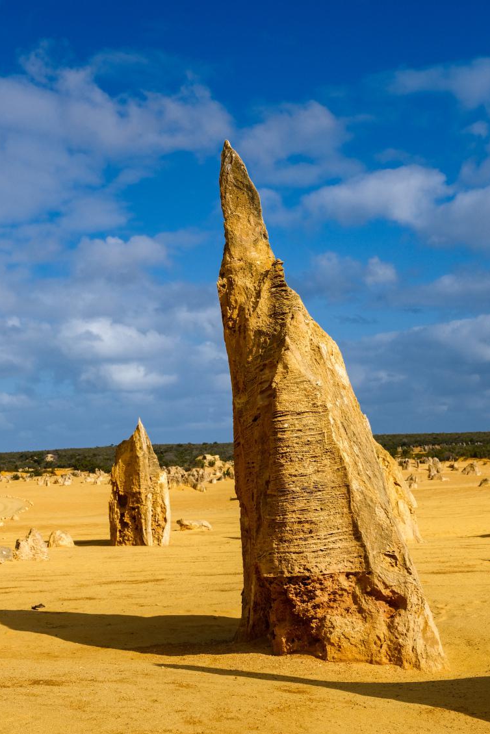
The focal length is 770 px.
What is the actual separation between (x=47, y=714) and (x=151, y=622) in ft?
14.3

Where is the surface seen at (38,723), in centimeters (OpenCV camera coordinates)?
(-118, 204, 441)

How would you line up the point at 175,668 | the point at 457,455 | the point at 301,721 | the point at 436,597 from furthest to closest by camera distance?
1. the point at 457,455
2. the point at 436,597
3. the point at 175,668
4. the point at 301,721

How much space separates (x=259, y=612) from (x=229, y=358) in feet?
8.23

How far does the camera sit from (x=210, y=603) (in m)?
9.93

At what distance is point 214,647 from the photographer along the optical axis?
7.37 metres

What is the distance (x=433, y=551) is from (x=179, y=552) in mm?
4655

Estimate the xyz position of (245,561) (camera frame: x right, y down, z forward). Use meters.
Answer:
(0.00, 1.91, 7.57)

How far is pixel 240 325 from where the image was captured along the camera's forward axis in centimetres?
778

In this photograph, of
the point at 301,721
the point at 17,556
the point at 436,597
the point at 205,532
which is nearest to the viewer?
the point at 301,721

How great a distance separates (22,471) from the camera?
51974 mm

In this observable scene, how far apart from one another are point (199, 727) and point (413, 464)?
34.4 m

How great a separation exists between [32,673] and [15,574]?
6.86 m

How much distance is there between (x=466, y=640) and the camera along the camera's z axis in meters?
7.38

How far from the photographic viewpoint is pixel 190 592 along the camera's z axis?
10622mm

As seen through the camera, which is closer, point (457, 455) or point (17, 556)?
point (17, 556)

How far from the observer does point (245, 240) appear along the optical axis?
817cm

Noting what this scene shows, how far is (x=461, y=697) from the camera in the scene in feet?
17.4

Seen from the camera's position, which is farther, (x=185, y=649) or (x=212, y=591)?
(x=212, y=591)

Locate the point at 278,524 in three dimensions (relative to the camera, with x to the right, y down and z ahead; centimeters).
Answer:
(28, 134, 654)

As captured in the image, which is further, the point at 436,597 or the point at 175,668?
the point at 436,597

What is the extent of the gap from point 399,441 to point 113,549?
59.1 metres

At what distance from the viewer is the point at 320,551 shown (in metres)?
6.42
